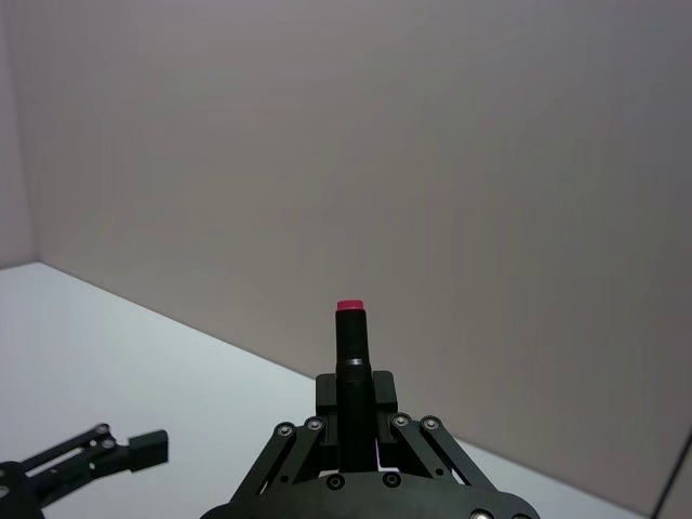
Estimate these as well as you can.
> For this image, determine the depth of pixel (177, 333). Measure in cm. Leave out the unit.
59.9
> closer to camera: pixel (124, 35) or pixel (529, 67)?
pixel (529, 67)
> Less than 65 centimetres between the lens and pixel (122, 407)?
yes
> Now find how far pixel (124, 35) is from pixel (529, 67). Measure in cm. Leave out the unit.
46.4
